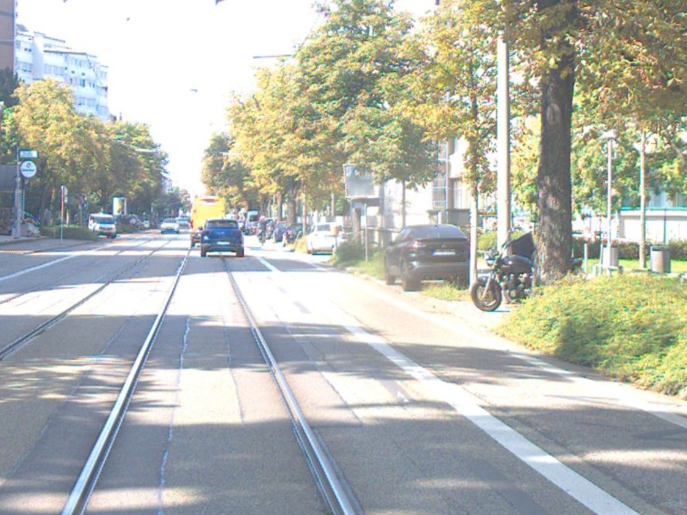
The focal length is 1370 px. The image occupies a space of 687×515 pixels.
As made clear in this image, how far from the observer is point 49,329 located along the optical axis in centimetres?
1832

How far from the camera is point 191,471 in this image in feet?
26.8

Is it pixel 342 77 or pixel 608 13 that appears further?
pixel 342 77

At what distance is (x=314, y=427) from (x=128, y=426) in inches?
53.9

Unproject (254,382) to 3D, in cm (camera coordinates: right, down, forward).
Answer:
(-83, 110, 1270)

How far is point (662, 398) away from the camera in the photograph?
1282 centimetres

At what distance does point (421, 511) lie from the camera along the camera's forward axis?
7.17 metres

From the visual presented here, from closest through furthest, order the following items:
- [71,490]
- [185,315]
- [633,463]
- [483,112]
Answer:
[71,490] → [633,463] → [185,315] → [483,112]

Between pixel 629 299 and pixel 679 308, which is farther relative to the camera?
pixel 629 299

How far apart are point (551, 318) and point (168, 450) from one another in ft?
36.2

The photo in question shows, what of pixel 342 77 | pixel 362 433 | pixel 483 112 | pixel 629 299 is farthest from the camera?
pixel 342 77

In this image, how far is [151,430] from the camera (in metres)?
9.67

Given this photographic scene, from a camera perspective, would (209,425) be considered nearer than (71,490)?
No

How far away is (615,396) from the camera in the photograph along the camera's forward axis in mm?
12586

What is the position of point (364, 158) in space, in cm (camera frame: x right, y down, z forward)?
(72, -320, 4669)

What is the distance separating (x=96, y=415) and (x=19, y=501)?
314cm

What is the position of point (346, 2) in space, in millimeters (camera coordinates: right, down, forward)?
(93, -8996, 50464)

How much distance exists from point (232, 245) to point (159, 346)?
39129 mm

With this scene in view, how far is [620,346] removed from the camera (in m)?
16.1

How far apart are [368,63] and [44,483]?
42.3 m

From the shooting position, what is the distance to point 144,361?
14.7m

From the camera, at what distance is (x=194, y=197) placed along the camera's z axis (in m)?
74.3

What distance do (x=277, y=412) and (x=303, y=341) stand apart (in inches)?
240
